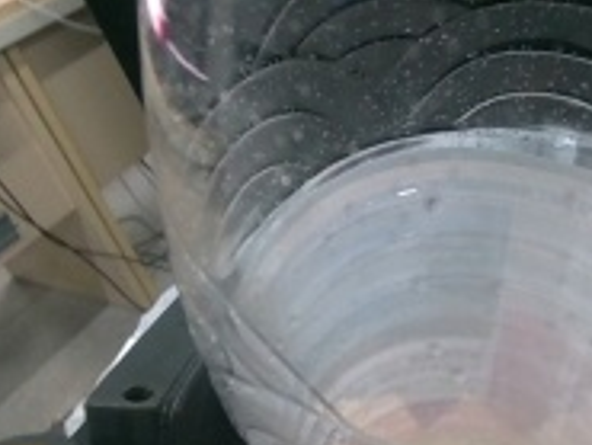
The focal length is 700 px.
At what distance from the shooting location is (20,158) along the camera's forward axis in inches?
57.33

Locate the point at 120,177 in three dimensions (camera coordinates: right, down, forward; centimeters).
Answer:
(-41.3, -10.3, 177.3)

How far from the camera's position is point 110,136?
1587 millimetres

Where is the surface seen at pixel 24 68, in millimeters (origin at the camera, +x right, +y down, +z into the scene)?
(-498, -283, 1419)

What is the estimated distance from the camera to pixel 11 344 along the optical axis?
5.983 feet

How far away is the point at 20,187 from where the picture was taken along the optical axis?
146.7 centimetres

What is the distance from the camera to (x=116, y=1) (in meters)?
1.131

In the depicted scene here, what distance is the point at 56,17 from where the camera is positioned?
145.7cm

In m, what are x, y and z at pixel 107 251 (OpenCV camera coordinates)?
(-0.412, 0.068, 1.633)

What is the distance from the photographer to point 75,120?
1.524 meters

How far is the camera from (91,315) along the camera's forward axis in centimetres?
182.2

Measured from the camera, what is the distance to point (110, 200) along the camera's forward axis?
1.759 meters

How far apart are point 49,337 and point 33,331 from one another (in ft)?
0.238
